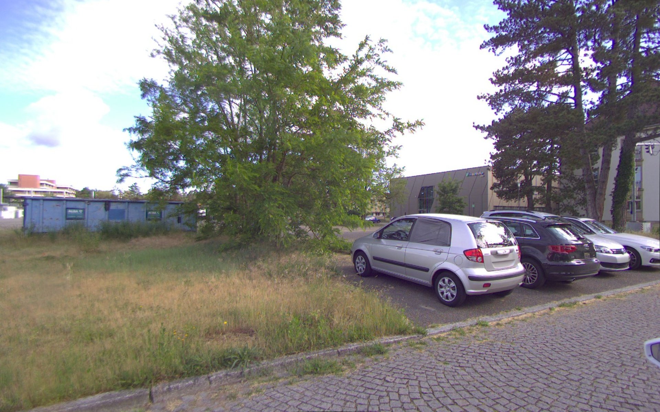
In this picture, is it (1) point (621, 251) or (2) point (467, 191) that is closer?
(1) point (621, 251)

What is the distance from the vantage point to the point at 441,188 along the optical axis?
173 feet

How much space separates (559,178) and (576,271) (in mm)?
51794

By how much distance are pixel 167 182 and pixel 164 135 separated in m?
3.13

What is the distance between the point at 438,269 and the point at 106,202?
1512 cm

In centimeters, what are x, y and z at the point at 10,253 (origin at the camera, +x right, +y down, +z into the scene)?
(-936, 126, 985)

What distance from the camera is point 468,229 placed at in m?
6.95

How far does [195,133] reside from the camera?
9.41 m

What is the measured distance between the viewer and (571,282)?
7.68 meters

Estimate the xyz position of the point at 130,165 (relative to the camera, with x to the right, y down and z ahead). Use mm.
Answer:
(-7194, -1477, 12030)

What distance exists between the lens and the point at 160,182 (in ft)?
41.3

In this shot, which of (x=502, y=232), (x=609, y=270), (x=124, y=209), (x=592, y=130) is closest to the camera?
(x=502, y=232)

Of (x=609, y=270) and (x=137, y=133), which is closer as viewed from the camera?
(x=609, y=270)

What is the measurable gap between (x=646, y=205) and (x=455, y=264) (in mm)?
50697

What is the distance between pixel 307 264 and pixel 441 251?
296 centimetres

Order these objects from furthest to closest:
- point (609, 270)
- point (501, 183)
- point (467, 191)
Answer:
1. point (467, 191)
2. point (501, 183)
3. point (609, 270)

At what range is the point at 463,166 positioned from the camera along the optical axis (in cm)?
6458

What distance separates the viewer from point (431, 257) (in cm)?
596

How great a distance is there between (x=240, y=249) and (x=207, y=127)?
139 inches

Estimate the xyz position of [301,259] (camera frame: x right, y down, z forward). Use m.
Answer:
(-0.69, 1.09, 7.47)

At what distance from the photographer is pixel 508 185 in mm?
47744

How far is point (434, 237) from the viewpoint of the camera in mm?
6082

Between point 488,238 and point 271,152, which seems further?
point 271,152
